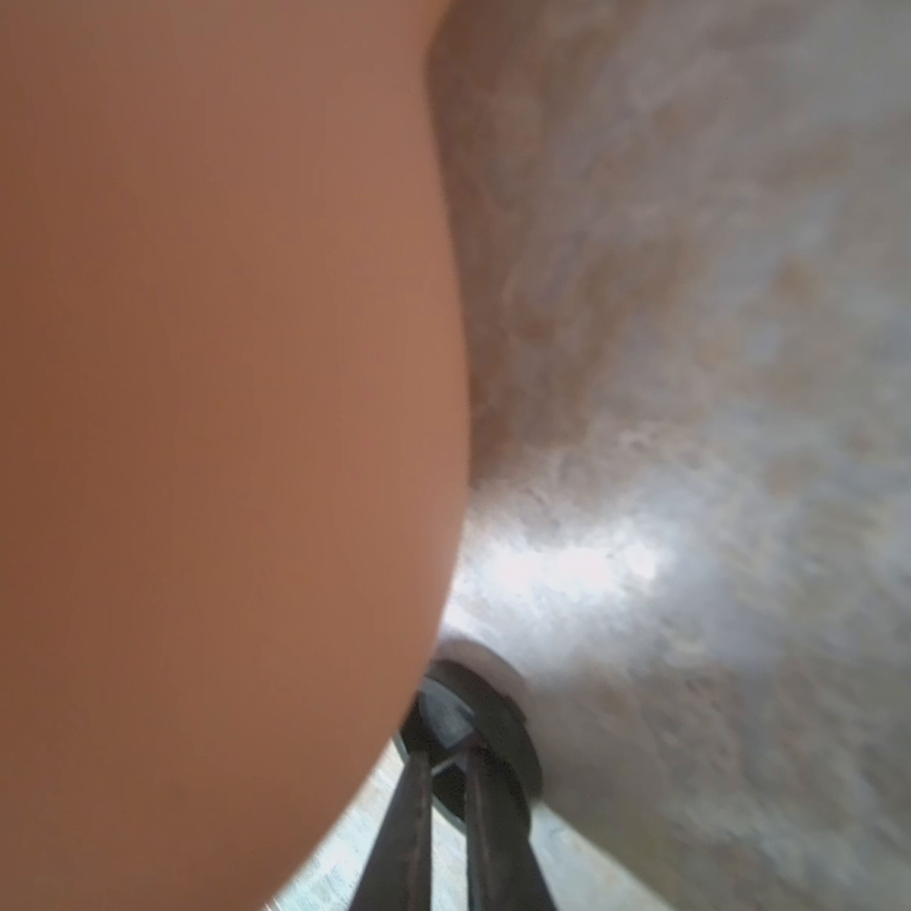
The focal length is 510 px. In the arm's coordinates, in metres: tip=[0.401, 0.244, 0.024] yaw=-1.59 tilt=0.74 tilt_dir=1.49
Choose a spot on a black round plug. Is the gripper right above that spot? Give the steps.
Black round plug: at (503, 726)
Where the gripper would land: (451, 775)
Offset right in the image ≈ 0.008 m
Offset up in the image ≈ 0.013 m
Image right, in the arm's axes = (cos(yaw), sin(yaw)) = (cos(-1.59), sin(-1.59)) = (-0.019, -1.000)
Image up, in the arm's axes = (-sin(yaw), cos(yaw)) = (1.000, -0.019)
Move = offset right × image right + offset up × image up = 0.008 × (-0.019, -1.000) + 0.013 × (1.000, -0.019) = (0.013, -0.008) m
Target = tip + move = (0.401, 0.244) + (0.013, -0.008) = (0.414, 0.236) m
Distance to move = √(0.013² + (-0.008)²) = 0.015 m
Lined up (within 0.02 m)? 0.015 < 0.02, so yes
